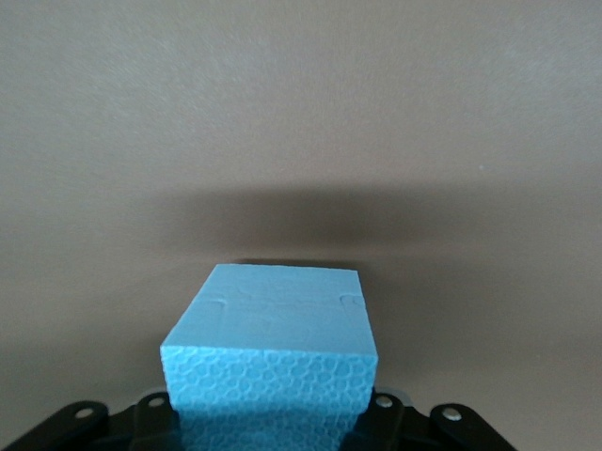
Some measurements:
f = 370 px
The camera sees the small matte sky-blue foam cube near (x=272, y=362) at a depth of 10.1 cm.
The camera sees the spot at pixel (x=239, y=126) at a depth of 15.4 cm.
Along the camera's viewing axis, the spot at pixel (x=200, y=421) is 10.9 cm out.
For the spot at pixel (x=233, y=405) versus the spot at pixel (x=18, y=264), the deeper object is the spot at pixel (x=18, y=264).
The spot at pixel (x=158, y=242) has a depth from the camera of 16.4 cm.
